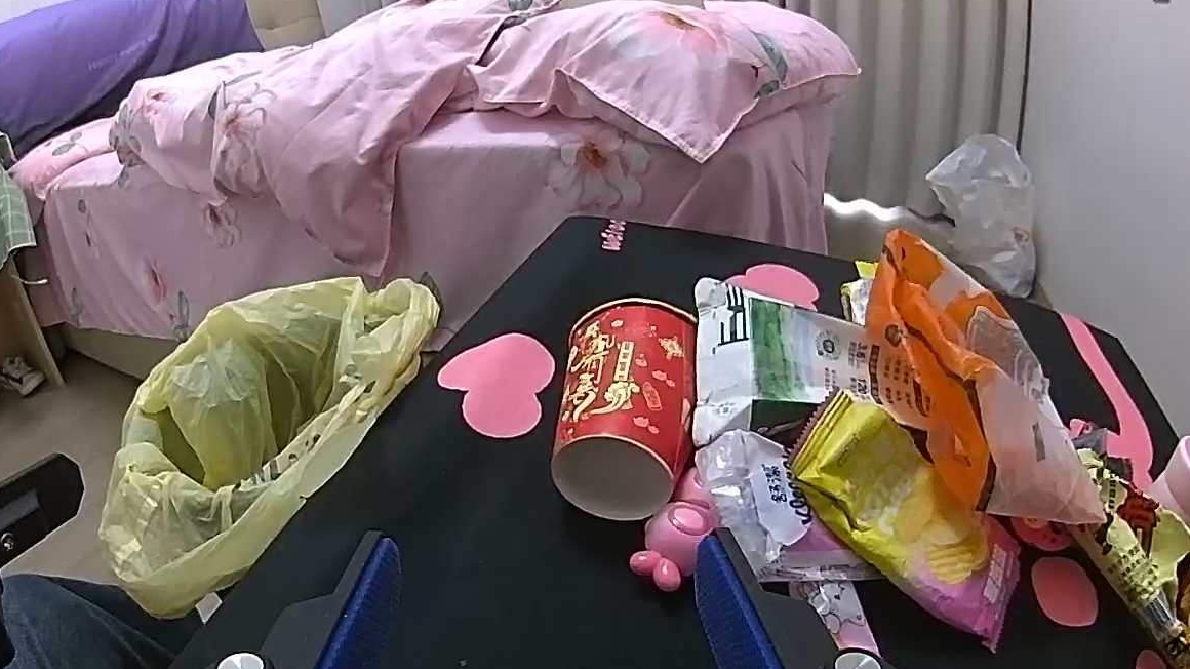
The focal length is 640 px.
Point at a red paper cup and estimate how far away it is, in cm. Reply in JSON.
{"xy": [622, 404], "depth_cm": 24.8}
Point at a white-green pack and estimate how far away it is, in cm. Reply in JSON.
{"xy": [769, 365], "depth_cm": 25.8}
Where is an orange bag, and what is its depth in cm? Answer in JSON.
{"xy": [955, 365], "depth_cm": 20.2}
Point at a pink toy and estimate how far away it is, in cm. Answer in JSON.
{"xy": [672, 535], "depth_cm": 23.3}
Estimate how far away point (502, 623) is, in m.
0.226
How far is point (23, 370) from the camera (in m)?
1.415
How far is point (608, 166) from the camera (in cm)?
56.1
